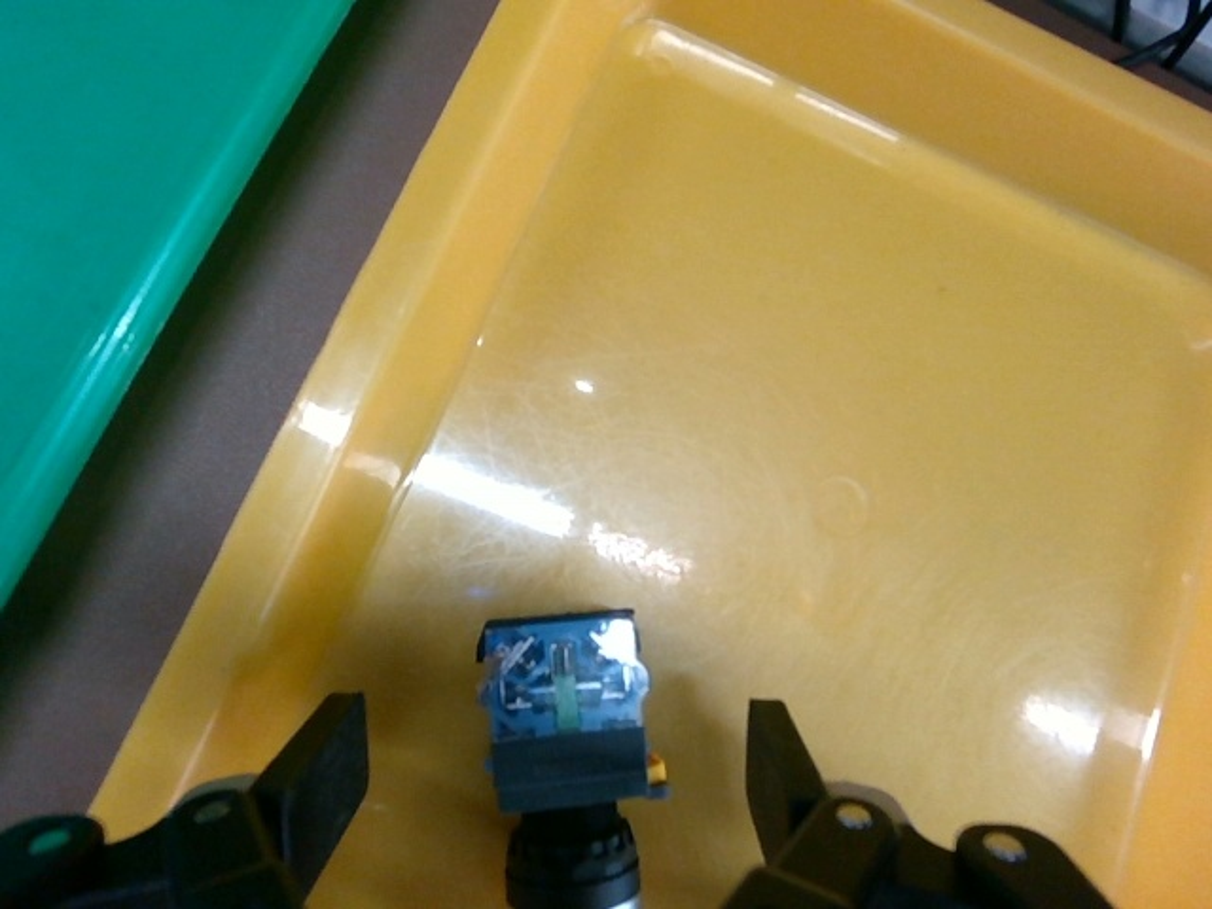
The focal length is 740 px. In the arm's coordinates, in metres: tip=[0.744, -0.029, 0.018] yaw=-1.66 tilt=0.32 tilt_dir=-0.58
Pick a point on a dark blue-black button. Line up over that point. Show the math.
Dark blue-black button: at (565, 712)
Spot straight below the gripper: (562, 724)
Offset right in the picture ~ 0.001 m
Offset up in the picture ~ 0.004 m
Picture right, in the arm's axes = (cos(yaw), sin(yaw)) = (cos(-1.66), sin(-1.66)) = (-0.089, -0.996)
Picture up, in the arm's axes = (-sin(yaw), cos(yaw)) = (0.996, -0.089)
Move = offset right * picture right + offset up * picture up = 0.001 * (-0.089, -0.996) + 0.004 * (0.996, -0.089) = (0.004, -0.001) m
New position = tip + move = (0.744, -0.029) + (0.004, -0.001) = (0.748, -0.030) m
Length of the move = sqrt(0.004**2 + (-0.001)**2) = 0.004 m
Already lined up (within 0.02 m)? 0.004 < 0.02, so yes
